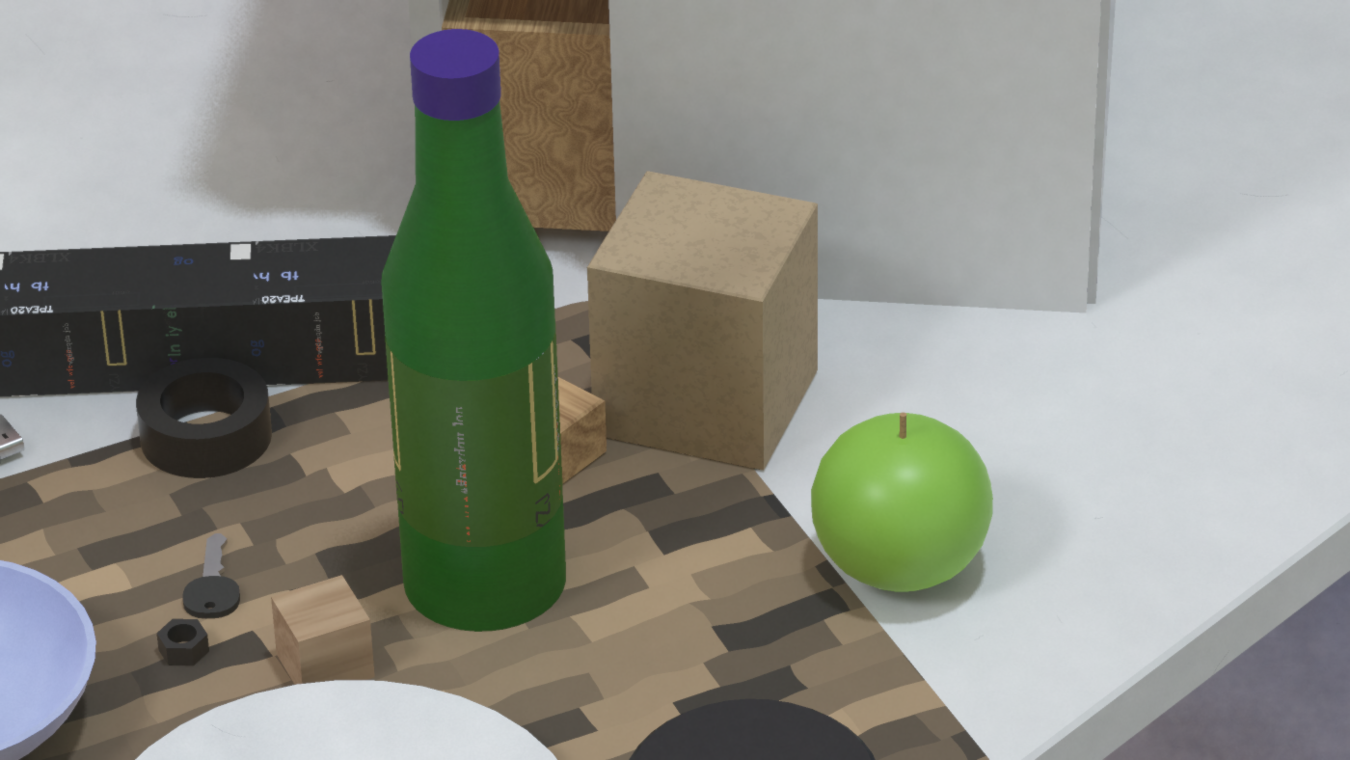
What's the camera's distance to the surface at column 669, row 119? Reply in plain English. The depth of the surface at column 669, row 119 is 5.7 feet.
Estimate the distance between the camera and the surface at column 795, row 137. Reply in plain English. The camera is separated from the surface at column 795, row 137 by 5.7 feet.
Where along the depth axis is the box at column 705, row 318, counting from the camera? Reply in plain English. In camera coordinates, the box at column 705, row 318 has a depth of 5.4 feet.
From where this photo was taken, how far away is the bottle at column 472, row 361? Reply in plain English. The bottle at column 472, row 361 lies at roughly 5.1 feet from the camera.
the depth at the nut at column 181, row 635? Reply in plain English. The range from the camera to the nut at column 181, row 635 is 5.3 feet.
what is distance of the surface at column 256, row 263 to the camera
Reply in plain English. Relative to the camera, the surface at column 256, row 263 sits at a depth of 5.7 feet.
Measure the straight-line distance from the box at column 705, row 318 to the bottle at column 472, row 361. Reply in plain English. The Euclidean distance from the box at column 705, row 318 to the bottle at column 472, row 361 measures 0.5 feet.
